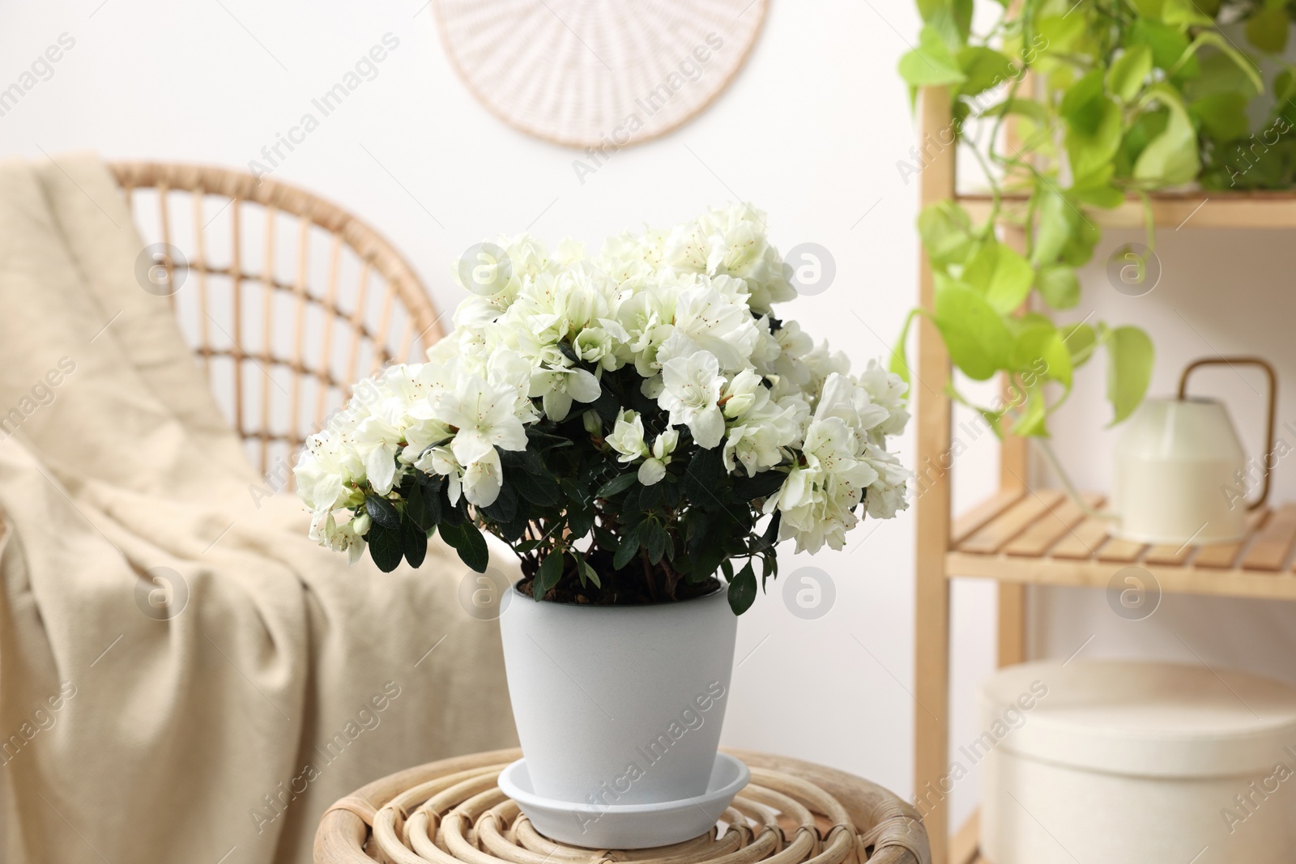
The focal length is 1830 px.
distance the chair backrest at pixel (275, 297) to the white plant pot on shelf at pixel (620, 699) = 128 cm
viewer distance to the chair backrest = 229 cm
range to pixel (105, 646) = 160 cm
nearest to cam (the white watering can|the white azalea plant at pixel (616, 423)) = the white azalea plant
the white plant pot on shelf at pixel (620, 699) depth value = 114 cm
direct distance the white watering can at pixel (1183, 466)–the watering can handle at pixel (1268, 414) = 21 cm
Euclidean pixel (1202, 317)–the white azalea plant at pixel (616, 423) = 99 cm
